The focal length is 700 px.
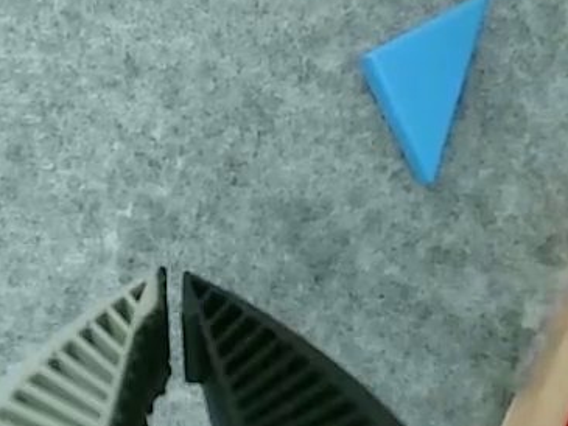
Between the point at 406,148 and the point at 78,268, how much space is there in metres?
0.084

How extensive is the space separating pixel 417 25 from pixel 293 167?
0.155 ft

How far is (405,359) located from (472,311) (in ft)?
0.067

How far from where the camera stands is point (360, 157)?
0.568 ft

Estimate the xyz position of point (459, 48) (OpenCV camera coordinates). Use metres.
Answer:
(0.042, -0.039, 0.171)

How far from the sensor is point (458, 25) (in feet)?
0.561

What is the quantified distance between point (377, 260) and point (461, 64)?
5.1cm

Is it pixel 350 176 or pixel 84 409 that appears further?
pixel 350 176

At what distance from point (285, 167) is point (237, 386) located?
0.080 meters

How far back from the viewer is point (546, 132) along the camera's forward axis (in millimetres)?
179

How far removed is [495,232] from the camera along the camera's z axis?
0.580ft

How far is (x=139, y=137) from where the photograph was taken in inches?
6.57

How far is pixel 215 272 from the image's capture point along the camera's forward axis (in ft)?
0.550

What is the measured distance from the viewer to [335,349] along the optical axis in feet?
0.561

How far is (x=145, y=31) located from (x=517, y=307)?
4.45 inches

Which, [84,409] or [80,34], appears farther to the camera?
[80,34]

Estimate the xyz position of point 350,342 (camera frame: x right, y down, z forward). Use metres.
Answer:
(0.016, 0.031, 0.171)

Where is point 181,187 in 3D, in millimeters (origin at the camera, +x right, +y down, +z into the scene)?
(-25, -6, 168)

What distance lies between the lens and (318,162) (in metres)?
0.172

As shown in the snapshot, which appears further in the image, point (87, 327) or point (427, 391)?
point (427, 391)

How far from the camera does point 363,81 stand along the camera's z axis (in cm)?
17.4
